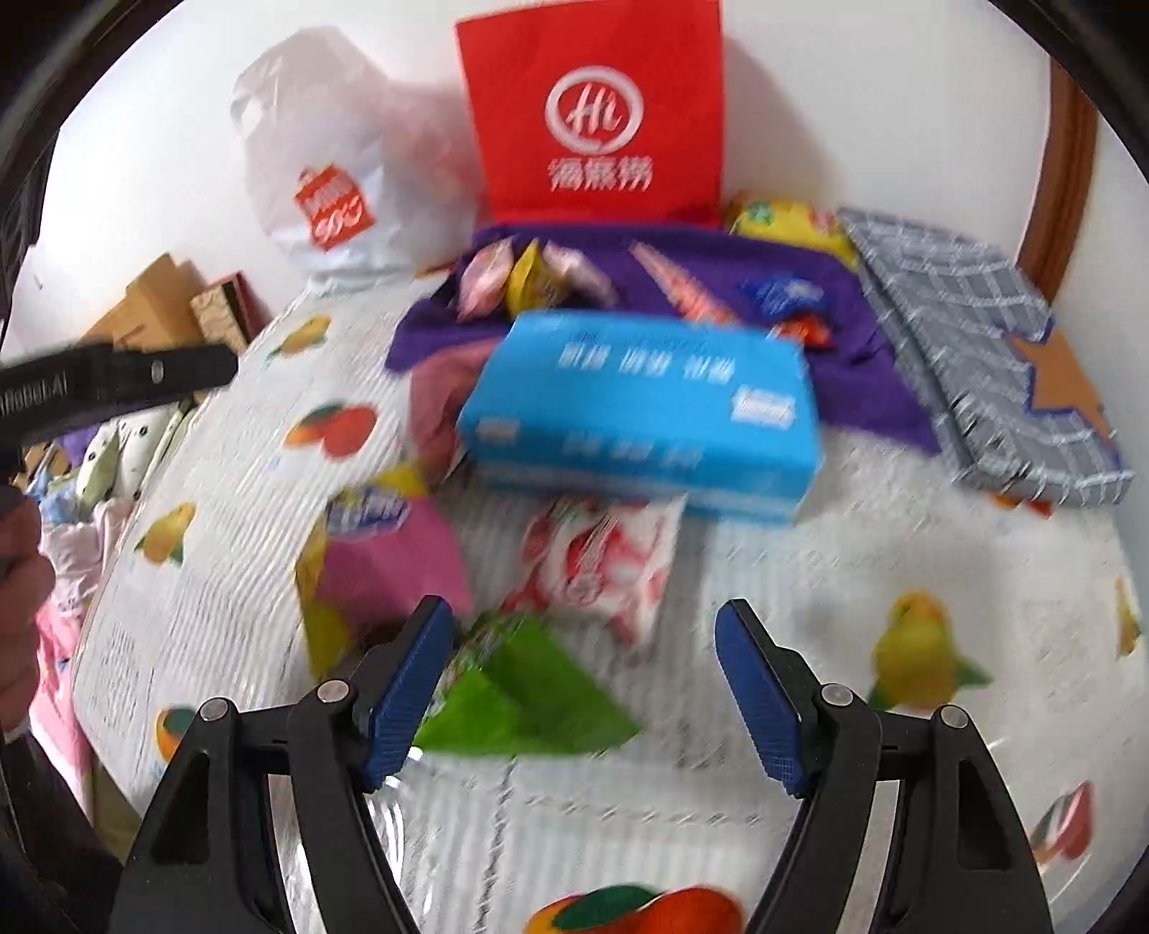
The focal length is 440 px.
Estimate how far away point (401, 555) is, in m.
0.143
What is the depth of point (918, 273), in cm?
30.4
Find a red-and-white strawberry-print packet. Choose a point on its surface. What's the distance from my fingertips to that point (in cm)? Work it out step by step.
Where the fingertips would meet: at (586, 610), depth ≈ 12.9 cm
Red-and-white strawberry-print packet: at (600, 559), depth ≈ 18.5 cm
Forward = object depth − fingertip depth = 18.5 − 12.9 = 5.6 cm
Right of the fingertips ≈ 0.6 cm
Down from the fingertips ≈ -0.7 cm
Distance = √(forward² + right² + down²) = √(5.6² + 0.6² + (-0.7)²) = 5.7 cm
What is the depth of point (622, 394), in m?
0.183
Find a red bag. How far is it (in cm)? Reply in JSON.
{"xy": [600, 131], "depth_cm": 29.5}
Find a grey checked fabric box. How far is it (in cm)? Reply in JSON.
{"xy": [931, 270], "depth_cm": 30.1}
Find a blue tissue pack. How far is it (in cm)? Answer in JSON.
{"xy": [636, 407], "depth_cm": 17.9}
